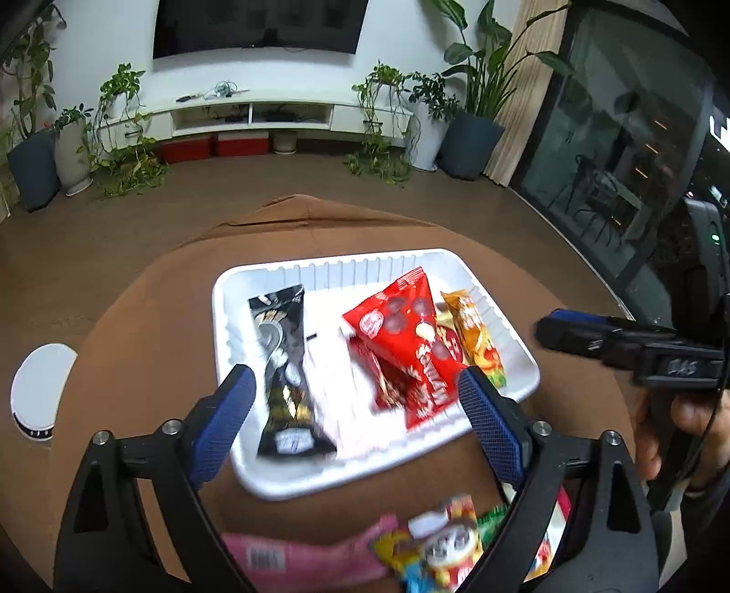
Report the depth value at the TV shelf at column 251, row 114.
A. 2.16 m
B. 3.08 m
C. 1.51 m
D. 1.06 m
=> C
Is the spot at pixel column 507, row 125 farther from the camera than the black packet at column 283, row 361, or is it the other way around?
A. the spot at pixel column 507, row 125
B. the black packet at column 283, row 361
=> A
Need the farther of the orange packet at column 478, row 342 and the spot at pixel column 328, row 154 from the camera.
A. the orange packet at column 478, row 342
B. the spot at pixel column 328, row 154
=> B
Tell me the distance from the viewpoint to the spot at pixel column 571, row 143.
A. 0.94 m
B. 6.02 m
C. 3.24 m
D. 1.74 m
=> D
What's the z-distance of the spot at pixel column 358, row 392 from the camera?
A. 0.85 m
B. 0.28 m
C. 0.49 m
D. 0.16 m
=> B
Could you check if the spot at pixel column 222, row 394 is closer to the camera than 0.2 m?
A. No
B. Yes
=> B
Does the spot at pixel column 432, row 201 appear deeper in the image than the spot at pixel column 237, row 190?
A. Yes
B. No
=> A
